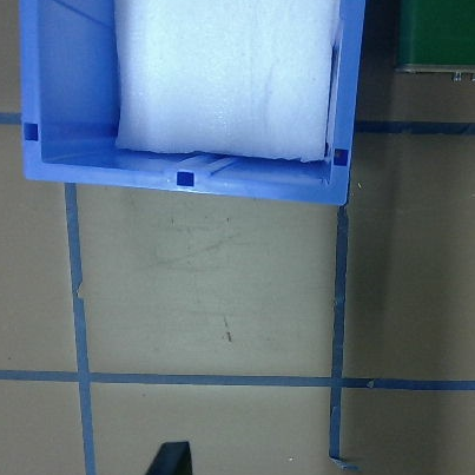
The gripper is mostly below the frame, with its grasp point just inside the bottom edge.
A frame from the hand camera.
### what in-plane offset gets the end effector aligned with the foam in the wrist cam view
Left: 3.1 inches / up: 7.3 inches

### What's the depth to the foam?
Approx. 16.5 inches

